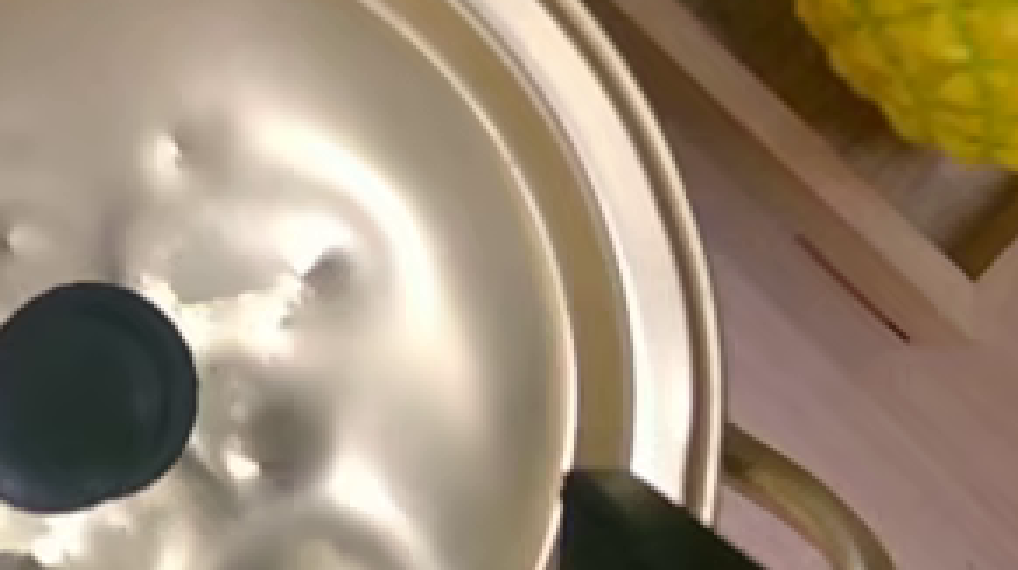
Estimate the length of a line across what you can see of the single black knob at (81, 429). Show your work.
Real size: about 2.6 cm
Edges: (47, 292), (100, 505)
Size in pixels = sqrt((100 - 47)^2 + (505 - 292)^2) = 219 px
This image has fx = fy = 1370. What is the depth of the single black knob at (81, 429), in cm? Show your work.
Distance from the camera = focal length * real size / size in pixels = 1370 * 2.6 / 219 = 16.3 cm
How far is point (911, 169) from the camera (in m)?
0.25
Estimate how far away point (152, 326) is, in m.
0.17
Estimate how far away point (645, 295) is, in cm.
18.5
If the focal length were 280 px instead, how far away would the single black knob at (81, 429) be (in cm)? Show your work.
Distance from the camera = focal length * real size / size in pixels = 280 * 2.6 / 219 = 3.3 cm
